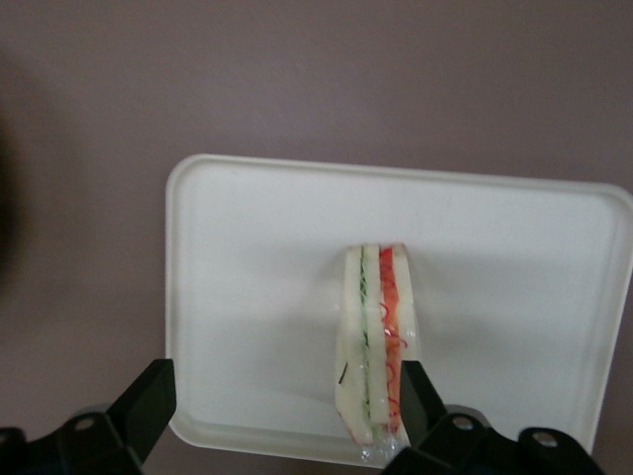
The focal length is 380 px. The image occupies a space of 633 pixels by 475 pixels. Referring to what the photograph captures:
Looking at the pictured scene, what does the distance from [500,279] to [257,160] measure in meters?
0.225

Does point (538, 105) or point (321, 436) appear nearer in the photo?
point (538, 105)

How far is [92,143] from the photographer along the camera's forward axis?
32.6 centimetres

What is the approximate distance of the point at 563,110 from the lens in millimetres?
295

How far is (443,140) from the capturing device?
30.5 centimetres

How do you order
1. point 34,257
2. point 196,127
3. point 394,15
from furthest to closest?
point 34,257 > point 196,127 > point 394,15

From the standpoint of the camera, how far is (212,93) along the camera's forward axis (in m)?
0.313

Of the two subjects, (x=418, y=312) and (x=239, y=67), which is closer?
(x=239, y=67)

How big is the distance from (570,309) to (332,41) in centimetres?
29.3

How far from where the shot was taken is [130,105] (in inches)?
12.56

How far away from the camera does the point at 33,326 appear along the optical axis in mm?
358

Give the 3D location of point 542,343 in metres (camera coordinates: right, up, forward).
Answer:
(0.191, -0.087, 0.326)

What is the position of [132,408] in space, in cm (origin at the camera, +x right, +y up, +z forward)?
(-5.6, -4.9, 11.3)

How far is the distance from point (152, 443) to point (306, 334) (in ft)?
0.706

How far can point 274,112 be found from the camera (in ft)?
1.022

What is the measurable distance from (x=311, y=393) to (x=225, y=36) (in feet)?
1.024

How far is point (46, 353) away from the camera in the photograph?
0.362 metres
